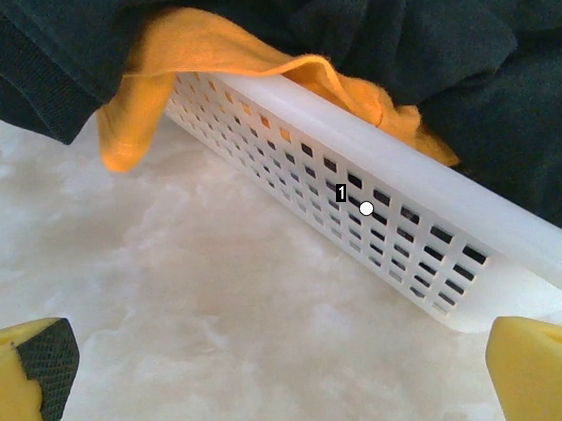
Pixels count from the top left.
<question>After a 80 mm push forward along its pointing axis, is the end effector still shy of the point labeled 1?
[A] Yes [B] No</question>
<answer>B</answer>
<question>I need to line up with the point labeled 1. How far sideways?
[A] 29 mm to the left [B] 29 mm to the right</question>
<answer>B</answer>
